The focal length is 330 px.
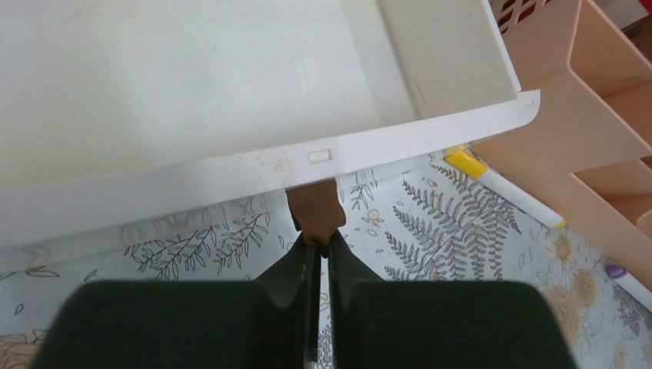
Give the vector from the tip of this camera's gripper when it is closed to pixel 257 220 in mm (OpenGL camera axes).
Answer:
(-35, 2, -26)

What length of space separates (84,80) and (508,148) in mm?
257

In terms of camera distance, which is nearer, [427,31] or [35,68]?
[35,68]

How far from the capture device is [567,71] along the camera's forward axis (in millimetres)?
168

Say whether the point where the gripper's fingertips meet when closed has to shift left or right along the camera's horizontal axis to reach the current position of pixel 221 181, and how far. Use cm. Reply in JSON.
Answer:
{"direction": "left", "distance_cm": 2.9}

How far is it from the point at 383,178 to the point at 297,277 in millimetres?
139

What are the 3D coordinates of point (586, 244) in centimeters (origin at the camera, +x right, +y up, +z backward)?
(22.9, -5.0, -28.9)

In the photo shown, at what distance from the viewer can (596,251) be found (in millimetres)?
293

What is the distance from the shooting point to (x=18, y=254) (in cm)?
13.3

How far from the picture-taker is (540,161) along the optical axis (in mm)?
230

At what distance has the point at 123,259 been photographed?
14.7 centimetres

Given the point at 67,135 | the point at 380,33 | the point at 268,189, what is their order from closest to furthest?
the point at 268,189, the point at 67,135, the point at 380,33

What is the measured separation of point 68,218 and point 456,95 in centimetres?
19.1

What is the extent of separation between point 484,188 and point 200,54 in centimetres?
21.5

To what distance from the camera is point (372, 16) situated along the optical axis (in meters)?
0.23

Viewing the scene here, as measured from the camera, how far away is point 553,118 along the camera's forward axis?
0.20 metres

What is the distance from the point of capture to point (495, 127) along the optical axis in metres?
0.15

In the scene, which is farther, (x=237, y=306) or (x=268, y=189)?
(x=268, y=189)

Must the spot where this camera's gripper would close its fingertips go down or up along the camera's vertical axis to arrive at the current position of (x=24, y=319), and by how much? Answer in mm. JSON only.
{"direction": "down", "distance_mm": 33}

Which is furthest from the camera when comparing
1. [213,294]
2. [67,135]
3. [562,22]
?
[562,22]

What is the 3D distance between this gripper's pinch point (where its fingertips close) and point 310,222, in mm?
28

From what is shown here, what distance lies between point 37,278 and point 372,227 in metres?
0.16

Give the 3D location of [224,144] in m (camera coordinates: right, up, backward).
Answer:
(-0.055, 0.023, -0.176)

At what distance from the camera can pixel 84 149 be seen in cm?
15.0

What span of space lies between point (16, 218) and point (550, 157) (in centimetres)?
27.0

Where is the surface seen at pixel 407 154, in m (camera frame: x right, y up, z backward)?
(0.031, 0.013, -0.128)

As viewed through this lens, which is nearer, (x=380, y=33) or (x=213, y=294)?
(x=213, y=294)
